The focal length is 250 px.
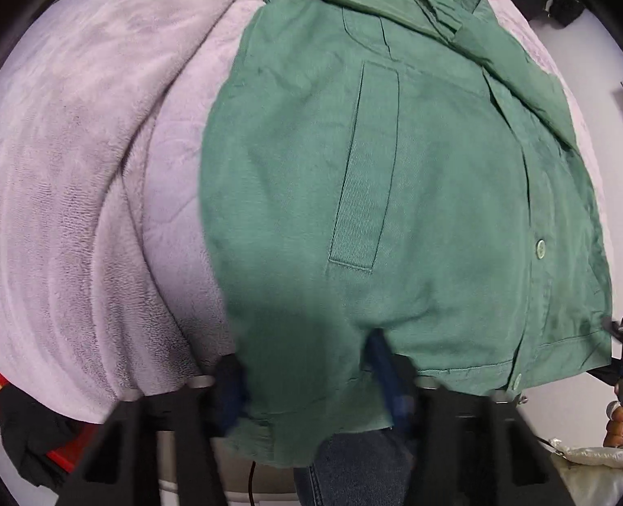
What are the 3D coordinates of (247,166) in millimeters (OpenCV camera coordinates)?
(-24, -32, 87)

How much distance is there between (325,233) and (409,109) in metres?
0.08

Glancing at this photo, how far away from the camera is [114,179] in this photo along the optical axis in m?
0.08

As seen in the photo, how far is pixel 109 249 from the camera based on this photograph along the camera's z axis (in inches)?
3.11

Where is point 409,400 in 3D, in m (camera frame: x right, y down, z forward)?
(0.028, 0.041, 0.058)

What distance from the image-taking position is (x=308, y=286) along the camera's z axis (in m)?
0.09

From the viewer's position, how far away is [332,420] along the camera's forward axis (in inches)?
3.35

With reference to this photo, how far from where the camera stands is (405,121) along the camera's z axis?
0.10 metres

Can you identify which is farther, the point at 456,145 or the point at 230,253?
the point at 456,145

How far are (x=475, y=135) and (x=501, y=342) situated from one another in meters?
0.12

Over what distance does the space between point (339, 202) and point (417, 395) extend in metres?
0.07

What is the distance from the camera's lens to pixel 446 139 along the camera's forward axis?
10.7 cm

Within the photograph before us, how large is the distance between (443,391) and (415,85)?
0.488 feet

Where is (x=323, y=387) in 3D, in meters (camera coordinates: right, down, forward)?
(0.005, 0.051, 0.085)

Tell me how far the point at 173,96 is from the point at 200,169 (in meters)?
0.05

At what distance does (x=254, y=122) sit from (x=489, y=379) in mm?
182

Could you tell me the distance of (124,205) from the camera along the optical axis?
83 millimetres

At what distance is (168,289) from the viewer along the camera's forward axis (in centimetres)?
8.7

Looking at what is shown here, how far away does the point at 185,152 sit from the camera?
91 millimetres
